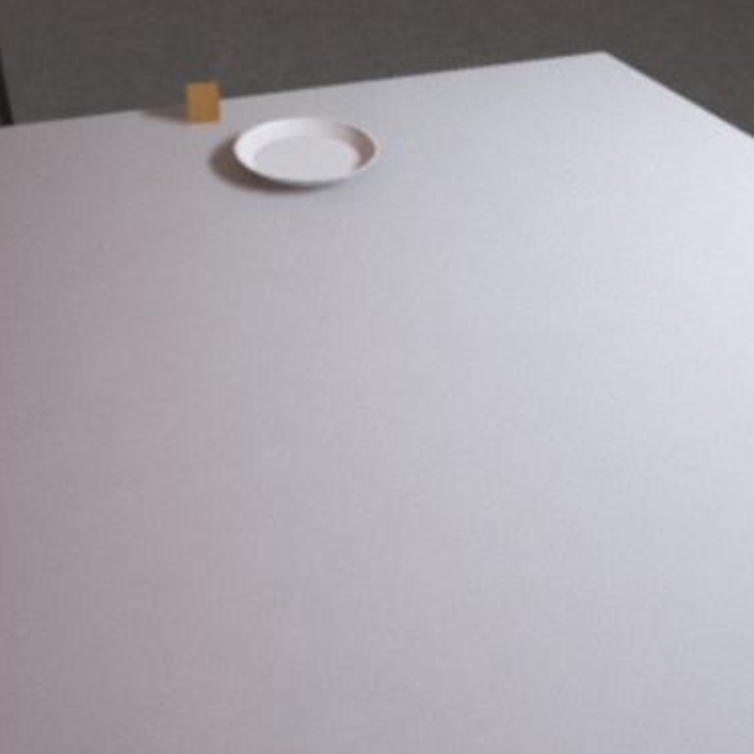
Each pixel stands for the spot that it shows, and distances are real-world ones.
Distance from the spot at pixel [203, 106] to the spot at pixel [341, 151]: 17.7 centimetres
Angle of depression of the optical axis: 40 degrees
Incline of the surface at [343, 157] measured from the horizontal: 1 degree
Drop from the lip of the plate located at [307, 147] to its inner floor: 1.4 centimetres
